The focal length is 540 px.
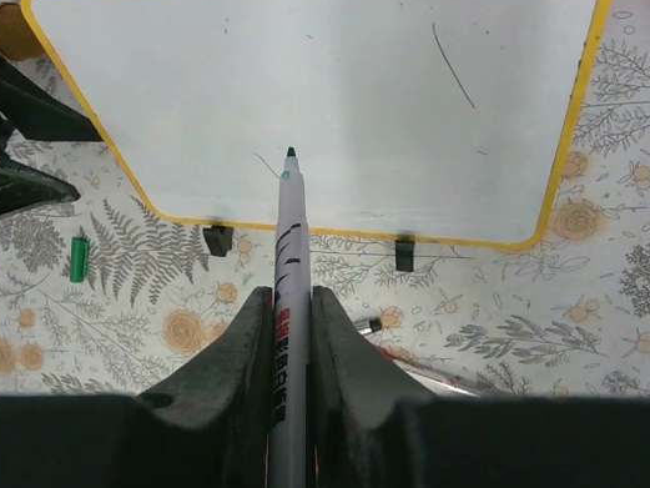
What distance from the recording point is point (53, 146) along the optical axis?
1.603 feet

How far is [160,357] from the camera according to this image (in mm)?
486

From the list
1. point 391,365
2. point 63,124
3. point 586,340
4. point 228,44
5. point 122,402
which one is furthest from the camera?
point 586,340

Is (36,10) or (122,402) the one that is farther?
(36,10)

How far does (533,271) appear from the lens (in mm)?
402

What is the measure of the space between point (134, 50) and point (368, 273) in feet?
0.776

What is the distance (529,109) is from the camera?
0.281 m

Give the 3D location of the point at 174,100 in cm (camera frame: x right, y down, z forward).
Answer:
(-9.4, -8.9, 32.7)

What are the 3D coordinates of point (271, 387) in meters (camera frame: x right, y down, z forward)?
(-0.011, 0.029, 0.109)

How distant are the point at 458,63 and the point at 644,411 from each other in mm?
256

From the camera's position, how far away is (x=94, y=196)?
484mm

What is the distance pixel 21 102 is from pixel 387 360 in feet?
1.159

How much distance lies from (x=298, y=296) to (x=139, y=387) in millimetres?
417

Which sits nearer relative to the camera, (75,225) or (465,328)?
(465,328)

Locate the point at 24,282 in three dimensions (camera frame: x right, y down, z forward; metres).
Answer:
(-0.296, 0.038, 0.514)

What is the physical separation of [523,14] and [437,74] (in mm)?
49

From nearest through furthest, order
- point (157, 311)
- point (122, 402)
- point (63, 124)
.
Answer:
point (122, 402), point (63, 124), point (157, 311)

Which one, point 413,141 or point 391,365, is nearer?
point 391,365

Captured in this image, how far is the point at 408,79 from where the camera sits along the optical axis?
28.0 centimetres

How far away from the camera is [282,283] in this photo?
0.137 metres

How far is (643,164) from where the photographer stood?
1.235 ft

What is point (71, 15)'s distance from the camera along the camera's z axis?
0.285 m
